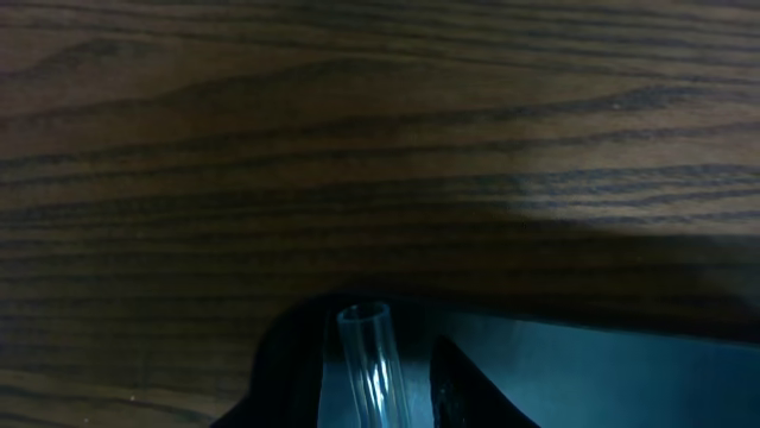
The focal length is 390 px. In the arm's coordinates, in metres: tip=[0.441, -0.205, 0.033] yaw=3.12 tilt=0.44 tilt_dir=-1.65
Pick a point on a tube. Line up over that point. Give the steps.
Tube: at (365, 326)
Going straight down, the gripper lands at: (375, 322)
Error right in the image: about -0.004 m
Error up in the image: about -0.001 m
Image right, in the arm's axes = (cos(yaw), sin(yaw)) = (cos(3.12), sin(3.12)) = (-1.000, 0.022)
Image up, in the arm's axes = (-sin(yaw), cos(yaw)) = (-0.022, -1.000)
Move = error right * image right + error up * image up = -0.004 * (-1.000, 0.022) + (-0.001) * (-0.022, -1.000) = (0.004, 0.001) m
New position = tip + move = (0.441, -0.205) + (0.004, 0.001) = (0.445, -0.204) m
Length of the move = sqrt(0.004^2 + 0.001^2) = 0.004 m
Lined up to begin with (within 0.02 m)? 0.004 < 0.02, so yes
